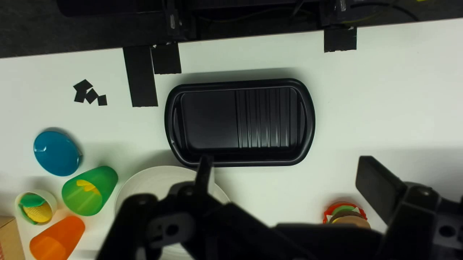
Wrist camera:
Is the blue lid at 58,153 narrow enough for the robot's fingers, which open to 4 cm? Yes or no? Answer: No
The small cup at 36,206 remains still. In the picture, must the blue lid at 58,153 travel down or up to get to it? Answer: Down
